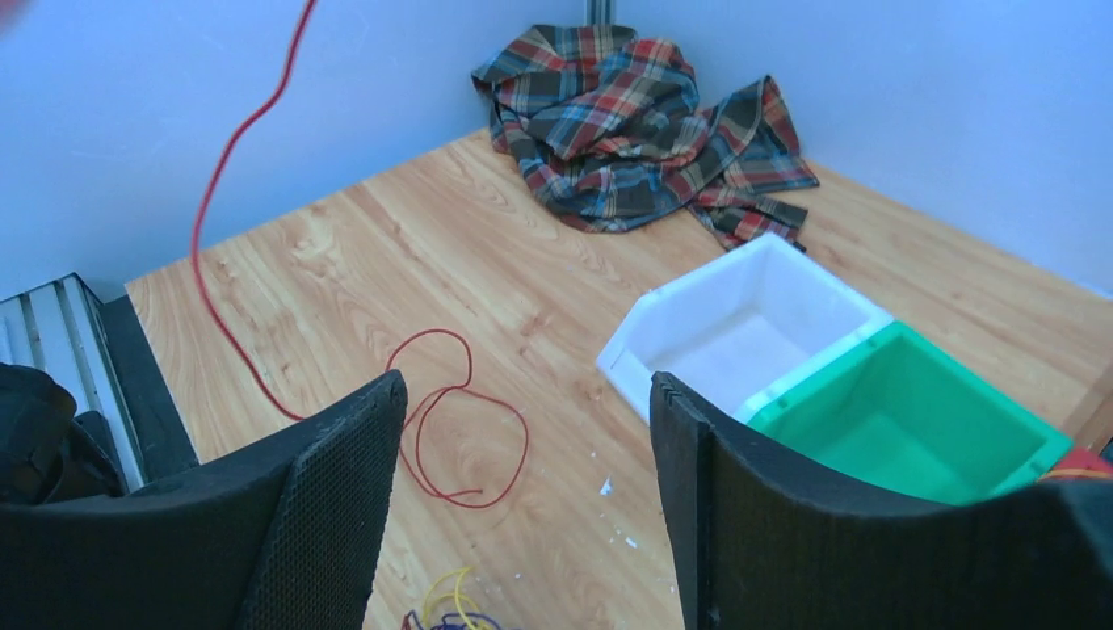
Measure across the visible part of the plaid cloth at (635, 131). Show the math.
True span ≈ 38.5 cm
Endpoints: (491, 115), (798, 151)
Apparent span = sqrt((798 - 491)^2 + (151 - 115)^2) = 309 px
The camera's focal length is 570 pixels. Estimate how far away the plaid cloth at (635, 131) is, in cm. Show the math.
Depth = focal length * true span / apparent span = 570 * 38.5 / 309 = 71.0 cm
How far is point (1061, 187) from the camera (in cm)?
50.1
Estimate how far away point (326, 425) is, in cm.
10.3
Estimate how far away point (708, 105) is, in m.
0.766
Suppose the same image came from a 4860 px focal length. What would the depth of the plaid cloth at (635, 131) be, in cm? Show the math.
Depth = focal length * true span / apparent span = 4860 * 38.5 / 309 = 605.5 cm
